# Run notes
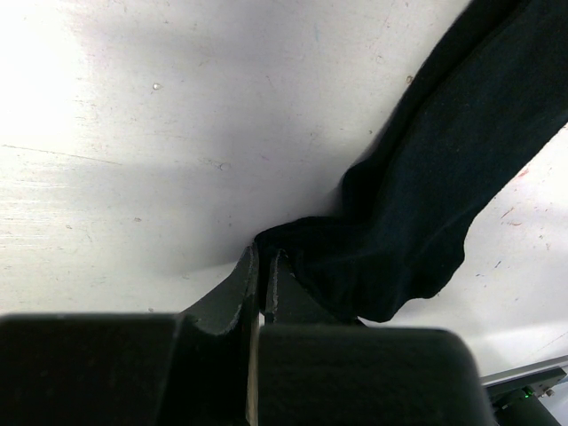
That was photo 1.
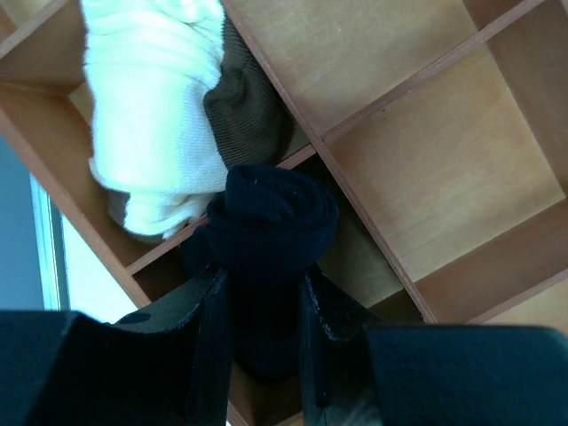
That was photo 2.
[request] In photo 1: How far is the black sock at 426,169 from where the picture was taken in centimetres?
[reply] Seen from the camera, the black sock at 426,169 lies at a depth of 15.0 cm.
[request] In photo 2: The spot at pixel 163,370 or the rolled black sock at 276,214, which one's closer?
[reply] The rolled black sock at 276,214 and the spot at pixel 163,370 differ in depth, and the closer of them is the spot at pixel 163,370.
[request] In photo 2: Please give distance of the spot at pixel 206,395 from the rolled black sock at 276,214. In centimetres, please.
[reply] As the crow flies, the spot at pixel 206,395 to the rolled black sock at 276,214 is 5.3 cm.
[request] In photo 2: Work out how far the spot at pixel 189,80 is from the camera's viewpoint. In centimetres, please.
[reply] The distance from the camera to the spot at pixel 189,80 is 11.4 cm.
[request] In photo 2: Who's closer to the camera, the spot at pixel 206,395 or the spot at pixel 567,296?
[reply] Of the spot at pixel 206,395 and the spot at pixel 567,296, the shallower in depth is the spot at pixel 206,395.
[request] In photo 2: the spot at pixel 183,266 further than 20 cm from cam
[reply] no
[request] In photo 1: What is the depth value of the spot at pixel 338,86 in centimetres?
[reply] Along the camera's viewing axis, the spot at pixel 338,86 is 11.9 cm out.
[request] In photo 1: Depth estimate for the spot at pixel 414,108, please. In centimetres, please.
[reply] The spot at pixel 414,108 has a depth from the camera of 13.3 cm.
